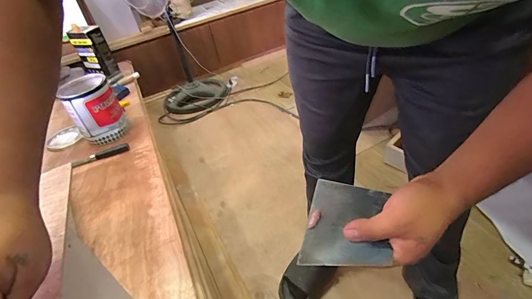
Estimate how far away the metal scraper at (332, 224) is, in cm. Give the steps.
Edge pixels: (298, 252), (393, 252)
True size ≈ 10.9 cm
Size in the image = 393 − 298 = 95 px
Focal length ≈ 310 px
Distance = focal length × true size / size in the image = 310 × 10.9 / 95 = 35.6 cm
